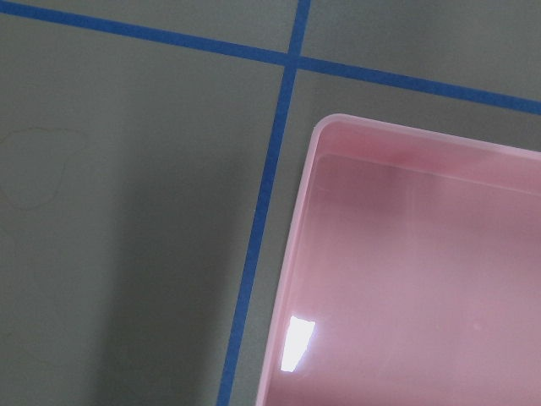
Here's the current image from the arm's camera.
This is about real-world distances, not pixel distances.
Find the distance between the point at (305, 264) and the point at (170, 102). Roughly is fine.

17 cm

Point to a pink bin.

(314, 134)

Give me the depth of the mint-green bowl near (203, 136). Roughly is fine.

I don't see a mint-green bowl.

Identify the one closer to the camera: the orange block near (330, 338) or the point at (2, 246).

No orange block in view, so I can't say.

